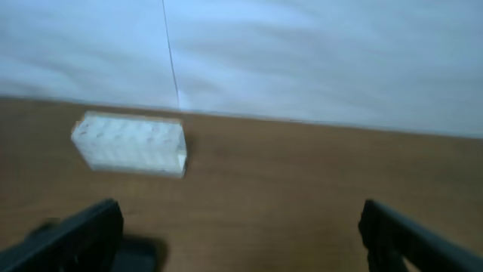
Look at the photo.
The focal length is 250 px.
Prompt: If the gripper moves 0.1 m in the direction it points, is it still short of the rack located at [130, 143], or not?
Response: Yes.

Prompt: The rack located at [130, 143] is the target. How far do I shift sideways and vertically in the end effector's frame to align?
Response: Left: 0.190 m, down: 0.130 m.

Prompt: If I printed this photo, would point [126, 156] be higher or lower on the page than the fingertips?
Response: Higher.

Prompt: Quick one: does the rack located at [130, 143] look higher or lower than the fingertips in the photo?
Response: Higher.

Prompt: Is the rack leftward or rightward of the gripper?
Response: left

